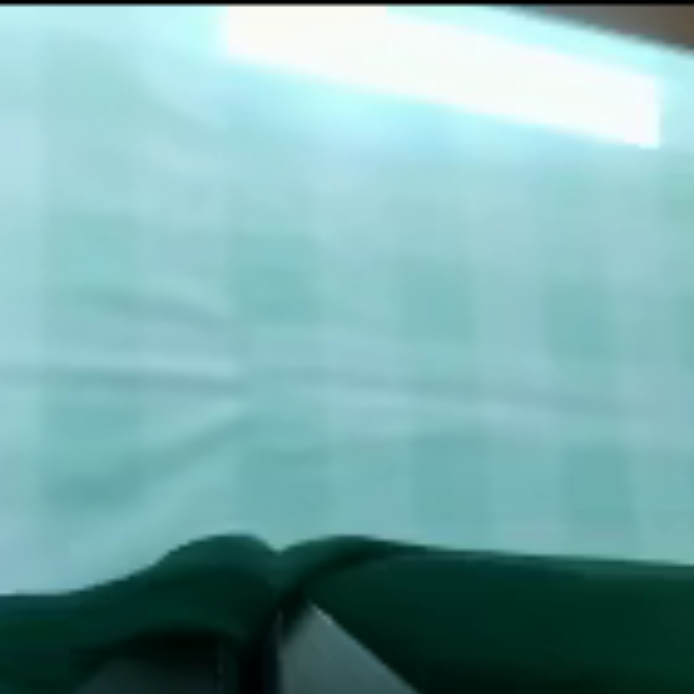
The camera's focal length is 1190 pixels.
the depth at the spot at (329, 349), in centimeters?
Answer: roughly 50.1 centimeters
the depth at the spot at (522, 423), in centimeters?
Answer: roughly 53.6 centimeters
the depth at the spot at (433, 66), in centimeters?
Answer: roughly 57.5 centimeters
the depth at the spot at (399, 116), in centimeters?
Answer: roughly 55.7 centimeters
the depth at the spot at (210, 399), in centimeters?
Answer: roughly 46.9 centimeters
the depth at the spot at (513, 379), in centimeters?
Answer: roughly 54.1 centimeters
